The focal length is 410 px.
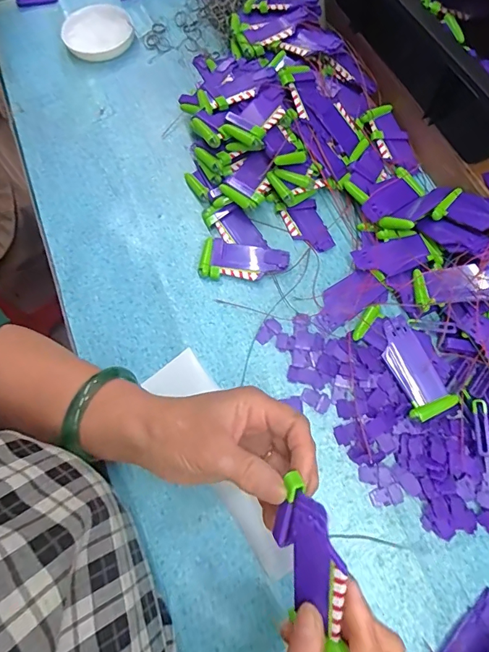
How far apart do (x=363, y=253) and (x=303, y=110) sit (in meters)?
0.171

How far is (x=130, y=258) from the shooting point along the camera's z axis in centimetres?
43.6

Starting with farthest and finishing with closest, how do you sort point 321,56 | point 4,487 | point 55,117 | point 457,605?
point 55,117, point 321,56, point 457,605, point 4,487

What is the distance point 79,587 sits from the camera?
0.260 meters

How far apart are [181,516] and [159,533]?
0.068 feet

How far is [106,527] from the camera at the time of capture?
28.6cm

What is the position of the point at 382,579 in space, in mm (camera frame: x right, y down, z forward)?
(112, 195, 359)

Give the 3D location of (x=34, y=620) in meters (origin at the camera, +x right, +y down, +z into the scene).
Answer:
(-0.091, 0.125, 0.213)

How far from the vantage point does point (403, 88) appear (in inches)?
16.05

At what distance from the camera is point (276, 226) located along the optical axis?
1.437 ft

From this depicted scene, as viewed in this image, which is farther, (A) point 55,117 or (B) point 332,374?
(A) point 55,117

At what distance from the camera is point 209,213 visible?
0.433 metres

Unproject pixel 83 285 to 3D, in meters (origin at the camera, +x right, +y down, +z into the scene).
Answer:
(-0.164, -0.047, 0.434)

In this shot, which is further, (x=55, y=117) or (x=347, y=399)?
(x=55, y=117)

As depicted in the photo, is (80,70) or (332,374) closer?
(332,374)

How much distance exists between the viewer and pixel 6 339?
36.3 cm

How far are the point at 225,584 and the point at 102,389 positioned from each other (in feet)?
0.600

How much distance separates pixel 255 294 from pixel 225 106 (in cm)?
20.6

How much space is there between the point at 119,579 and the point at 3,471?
0.311ft

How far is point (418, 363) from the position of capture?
0.375m

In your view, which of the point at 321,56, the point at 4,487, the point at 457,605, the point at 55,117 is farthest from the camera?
the point at 55,117

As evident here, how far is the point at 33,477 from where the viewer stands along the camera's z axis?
0.272 m

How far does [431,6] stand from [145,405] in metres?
0.529
